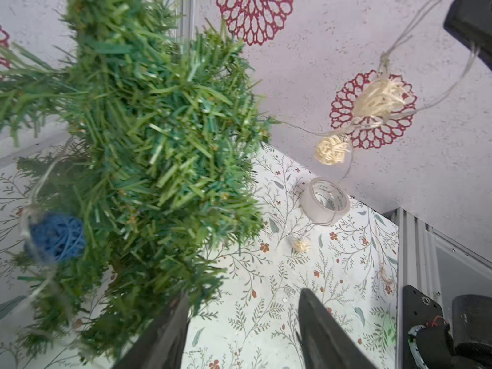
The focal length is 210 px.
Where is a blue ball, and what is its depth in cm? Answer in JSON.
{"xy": [58, 237], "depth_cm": 13.0}
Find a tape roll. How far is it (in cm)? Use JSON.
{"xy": [325, 195], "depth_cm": 48.9}
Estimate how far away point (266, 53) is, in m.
0.530
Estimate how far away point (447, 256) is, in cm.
49.1
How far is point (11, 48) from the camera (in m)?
0.319
